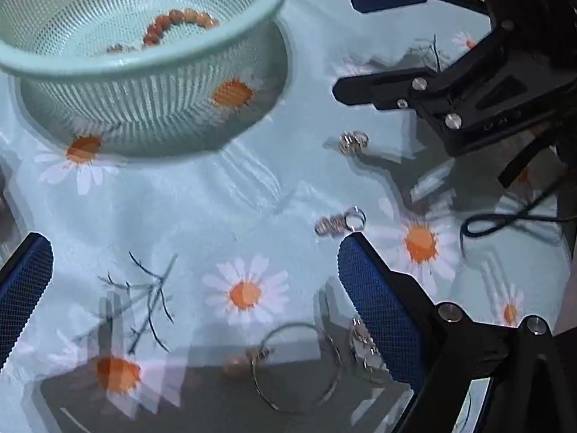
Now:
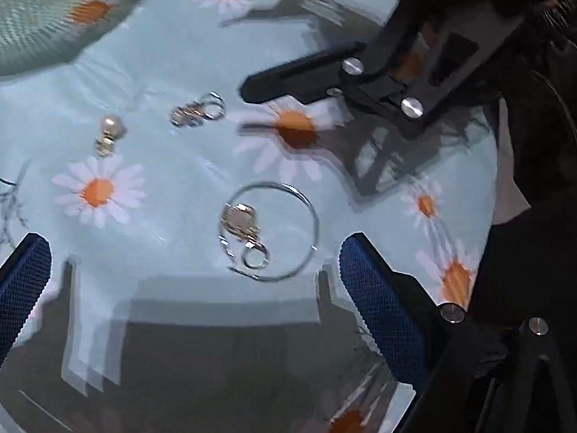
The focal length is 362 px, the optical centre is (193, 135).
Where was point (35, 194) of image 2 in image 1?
[182, 290]
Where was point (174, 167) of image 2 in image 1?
[316, 276]
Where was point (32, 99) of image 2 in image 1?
[178, 189]
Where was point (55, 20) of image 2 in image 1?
[197, 100]
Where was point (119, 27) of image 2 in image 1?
[264, 119]
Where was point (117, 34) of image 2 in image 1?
[262, 127]
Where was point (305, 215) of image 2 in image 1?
hidden
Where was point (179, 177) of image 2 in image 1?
[320, 287]
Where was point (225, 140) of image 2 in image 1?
hidden
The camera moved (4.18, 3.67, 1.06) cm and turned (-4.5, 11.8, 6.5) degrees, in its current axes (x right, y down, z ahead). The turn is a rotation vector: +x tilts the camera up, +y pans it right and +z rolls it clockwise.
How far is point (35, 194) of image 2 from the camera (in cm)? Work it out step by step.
Same point in image 1: (182, 290)
Lens distortion: too large to triangulate
Estimated depth: about 15.4 cm
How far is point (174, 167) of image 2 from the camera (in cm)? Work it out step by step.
Same point in image 1: (316, 276)
Lens distortion: too large to triangulate
Estimated depth: about 16.7 cm
